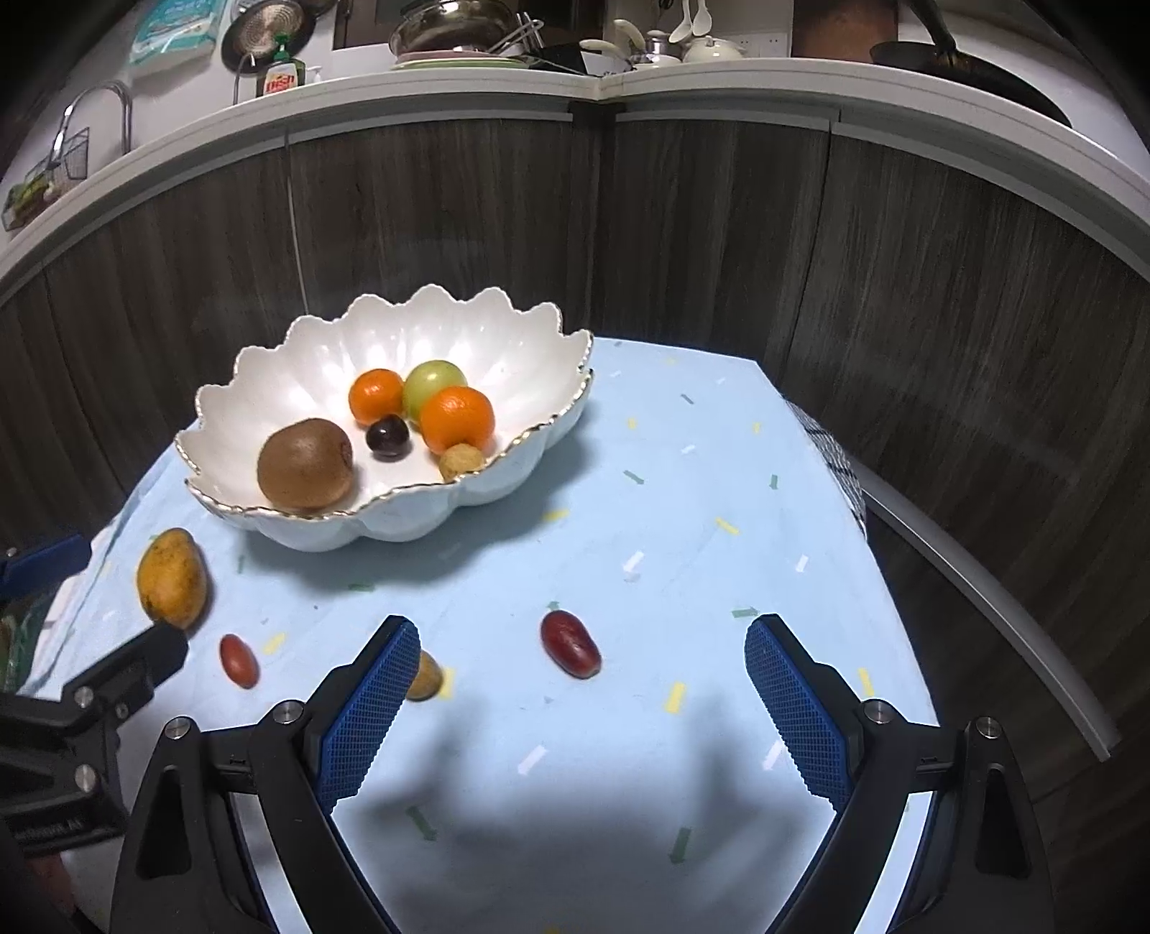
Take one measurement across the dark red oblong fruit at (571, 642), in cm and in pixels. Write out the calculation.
Actual size ≈ 1.9 cm
Edge pixels: (550, 656), (588, 633)
Apparent size = √((588 - 550)² + (656 - 633)²) = 44 px
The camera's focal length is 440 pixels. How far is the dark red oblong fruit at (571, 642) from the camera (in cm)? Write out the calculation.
Distance = focal length · actual size / apparent size = 440 · 1.9 / 44 = 19.0 cm
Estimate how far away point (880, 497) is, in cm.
36.7
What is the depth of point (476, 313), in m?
0.349
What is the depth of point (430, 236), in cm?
49.7
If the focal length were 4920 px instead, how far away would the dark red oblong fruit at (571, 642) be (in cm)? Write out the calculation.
Distance = focal length · actual size / apparent size = 4920 · 1.9 / 44 = 212.5 cm
